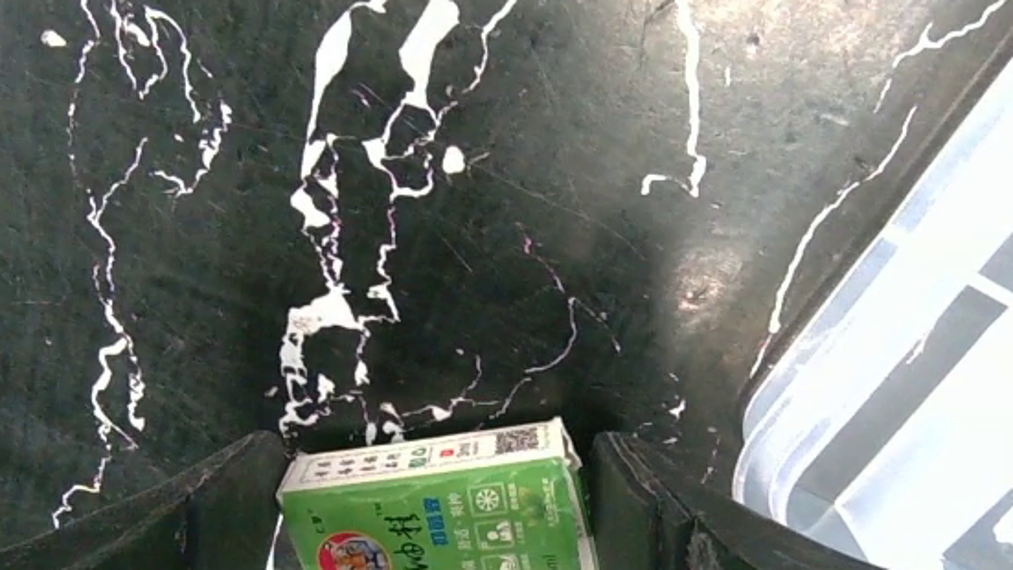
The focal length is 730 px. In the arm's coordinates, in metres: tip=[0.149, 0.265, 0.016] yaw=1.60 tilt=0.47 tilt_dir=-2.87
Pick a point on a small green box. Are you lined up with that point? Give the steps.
Small green box: pixel (469, 521)
Where the gripper would land: (434, 444)
Gap right in the picture ≈ 0.009 m
Gap up in the picture ≈ -0.007 m
Picture right, in the arm's axes = (cos(yaw), sin(yaw)) = (cos(1.60), sin(1.60)) = (-0.029, 1.000)
Picture up, in the arm's axes = (-sin(yaw), cos(yaw)) = (-1.000, -0.029)
Move = gap right × picture right + gap up × picture up = 0.009 × (-0.029, 1.000) + (-0.007) × (-1.000, -0.029) = (0.007, 0.009) m
New position = tip + move = (0.149, 0.265) + (0.007, 0.009) = (0.156, 0.274) m
Distance to move = √(0.007² + 0.009²) = 0.011 m
Lined up (within 0.02 m)? 0.011 < 0.02, so yes
